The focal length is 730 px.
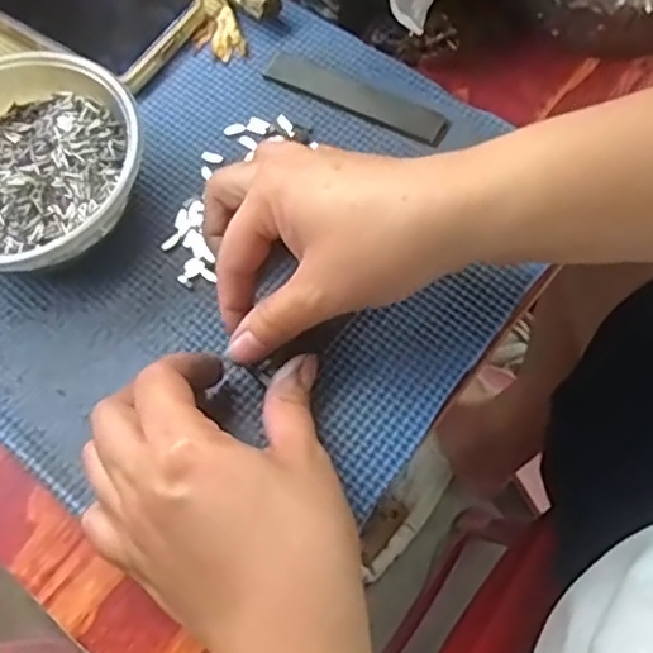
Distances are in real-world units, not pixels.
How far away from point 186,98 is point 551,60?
20.0cm

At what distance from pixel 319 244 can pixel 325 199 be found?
0.056 feet

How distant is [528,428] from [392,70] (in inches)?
20.32

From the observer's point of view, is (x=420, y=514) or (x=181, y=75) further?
(x=420, y=514)

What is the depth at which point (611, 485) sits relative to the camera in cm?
55.2

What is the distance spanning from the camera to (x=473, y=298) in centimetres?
33.8

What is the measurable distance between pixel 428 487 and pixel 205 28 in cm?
79.8

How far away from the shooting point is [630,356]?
1.742 feet

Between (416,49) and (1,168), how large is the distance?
0.744 feet

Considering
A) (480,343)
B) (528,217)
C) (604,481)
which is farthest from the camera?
(604,481)

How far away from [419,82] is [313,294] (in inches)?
6.52

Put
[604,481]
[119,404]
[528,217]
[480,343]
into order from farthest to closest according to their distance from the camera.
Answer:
[604,481] > [480,343] > [119,404] > [528,217]

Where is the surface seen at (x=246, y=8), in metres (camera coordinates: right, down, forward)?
(-0.044, -0.175, 0.395)

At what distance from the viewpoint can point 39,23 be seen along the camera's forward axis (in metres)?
0.396

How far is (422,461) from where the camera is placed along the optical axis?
42.15 inches

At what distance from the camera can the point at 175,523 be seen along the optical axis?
0.250m

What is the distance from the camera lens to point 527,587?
561mm

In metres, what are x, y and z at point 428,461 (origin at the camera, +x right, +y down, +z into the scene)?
(0.147, 0.194, 1.072)

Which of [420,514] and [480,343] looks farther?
[420,514]

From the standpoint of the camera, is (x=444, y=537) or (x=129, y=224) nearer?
(x=129, y=224)

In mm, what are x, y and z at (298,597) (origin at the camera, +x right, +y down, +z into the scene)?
(-9, 87, 238)

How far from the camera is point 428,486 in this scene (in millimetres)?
1065

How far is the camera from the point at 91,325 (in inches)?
13.48
